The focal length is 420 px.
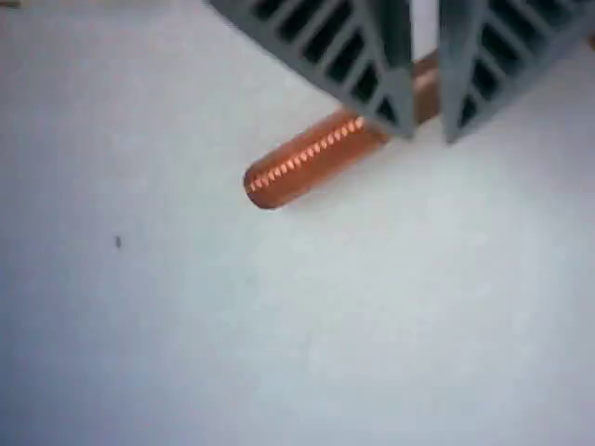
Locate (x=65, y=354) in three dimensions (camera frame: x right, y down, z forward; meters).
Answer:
(-0.077, 0.048, 0.148)

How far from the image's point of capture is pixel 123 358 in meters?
0.150

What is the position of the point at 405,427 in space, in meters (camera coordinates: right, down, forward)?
(0.045, 0.079, 0.161)

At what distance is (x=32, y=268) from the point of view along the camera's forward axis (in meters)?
0.153

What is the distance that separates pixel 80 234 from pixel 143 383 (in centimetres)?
5.9

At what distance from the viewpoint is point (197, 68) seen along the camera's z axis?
188mm

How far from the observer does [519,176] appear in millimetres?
199

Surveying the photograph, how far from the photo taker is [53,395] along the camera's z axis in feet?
0.471

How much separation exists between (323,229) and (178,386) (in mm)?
81

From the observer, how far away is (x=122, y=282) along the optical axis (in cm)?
15.8

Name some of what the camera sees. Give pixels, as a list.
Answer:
- copper bolt [311,156]

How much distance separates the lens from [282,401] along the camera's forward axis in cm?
15.7

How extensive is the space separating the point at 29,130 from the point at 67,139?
0.015 m

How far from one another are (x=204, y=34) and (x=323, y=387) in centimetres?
15.9

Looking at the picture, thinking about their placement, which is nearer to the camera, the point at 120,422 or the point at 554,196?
the point at 120,422

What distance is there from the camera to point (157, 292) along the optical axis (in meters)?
0.159
